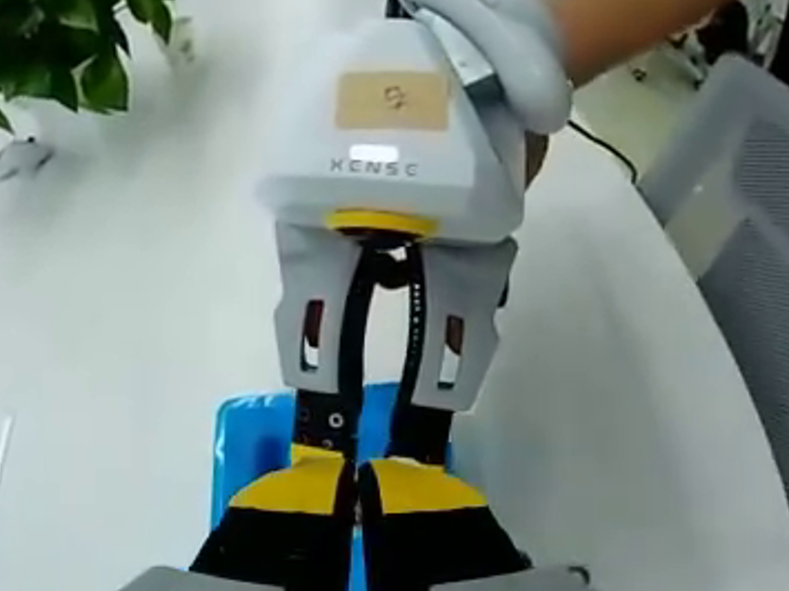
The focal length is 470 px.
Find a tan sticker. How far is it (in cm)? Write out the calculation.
Position in the image: (372, 101)
Edge pixels: (336, 101), (447, 101)
Size in the image = 447 − 336 = 111 px
Real size ≈ 2.5 cm
Distance from the camera = focal length × real size ÷ size in the image = 470 × 2.5 ÷ 111 = 10.6 cm
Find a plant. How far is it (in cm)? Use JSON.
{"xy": [41, 36], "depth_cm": 39.3}
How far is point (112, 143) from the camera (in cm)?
57.2
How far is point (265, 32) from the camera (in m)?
0.761
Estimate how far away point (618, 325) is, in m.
0.295
